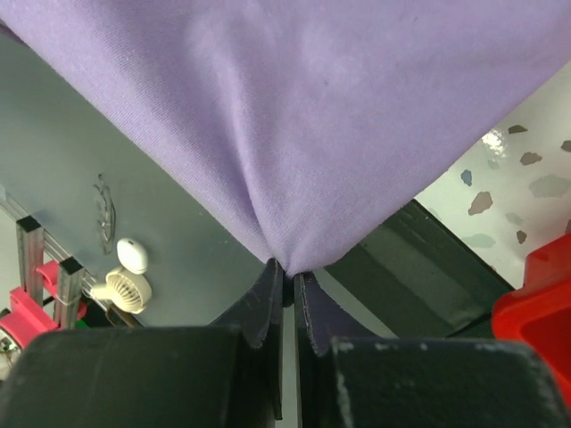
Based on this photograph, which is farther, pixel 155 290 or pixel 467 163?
pixel 155 290

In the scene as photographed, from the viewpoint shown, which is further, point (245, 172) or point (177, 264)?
point (177, 264)

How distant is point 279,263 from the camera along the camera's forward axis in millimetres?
130

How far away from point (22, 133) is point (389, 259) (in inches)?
21.33

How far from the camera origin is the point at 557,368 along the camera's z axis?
0.655 ft

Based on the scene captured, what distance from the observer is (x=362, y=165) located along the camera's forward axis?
0.449 ft

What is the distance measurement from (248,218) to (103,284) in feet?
1.767

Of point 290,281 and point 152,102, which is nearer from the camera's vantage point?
point 290,281

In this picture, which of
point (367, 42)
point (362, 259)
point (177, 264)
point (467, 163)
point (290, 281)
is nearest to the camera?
point (290, 281)

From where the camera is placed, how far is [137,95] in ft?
0.450

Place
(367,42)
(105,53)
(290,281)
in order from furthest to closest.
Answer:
(367,42) → (105,53) → (290,281)

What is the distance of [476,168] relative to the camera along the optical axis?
234 millimetres

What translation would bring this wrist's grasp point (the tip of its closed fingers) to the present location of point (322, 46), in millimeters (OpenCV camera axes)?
(15, -95, 7)

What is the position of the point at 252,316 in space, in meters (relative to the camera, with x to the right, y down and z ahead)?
(-0.009, 0.022, 0.082)

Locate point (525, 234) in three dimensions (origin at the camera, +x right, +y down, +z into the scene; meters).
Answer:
(0.160, 0.011, 0.239)

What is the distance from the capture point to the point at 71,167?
478 mm

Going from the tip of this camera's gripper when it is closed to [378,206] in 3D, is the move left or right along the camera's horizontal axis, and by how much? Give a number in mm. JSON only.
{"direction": "right", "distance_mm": 36}

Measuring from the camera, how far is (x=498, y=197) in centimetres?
23.6

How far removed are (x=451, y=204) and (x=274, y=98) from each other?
0.558 ft

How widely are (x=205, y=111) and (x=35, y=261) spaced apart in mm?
738

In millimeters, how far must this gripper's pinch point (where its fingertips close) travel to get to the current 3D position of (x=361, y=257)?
172

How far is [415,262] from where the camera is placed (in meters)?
0.287

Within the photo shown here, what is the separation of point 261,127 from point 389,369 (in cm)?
11.8

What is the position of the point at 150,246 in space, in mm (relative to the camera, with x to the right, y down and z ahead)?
(-193, 37, 476)

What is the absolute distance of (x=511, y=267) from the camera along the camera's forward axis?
0.834 feet

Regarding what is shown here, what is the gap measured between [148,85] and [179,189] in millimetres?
261

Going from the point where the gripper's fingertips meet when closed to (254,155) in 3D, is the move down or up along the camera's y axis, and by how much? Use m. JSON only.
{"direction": "up", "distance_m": 0.042}
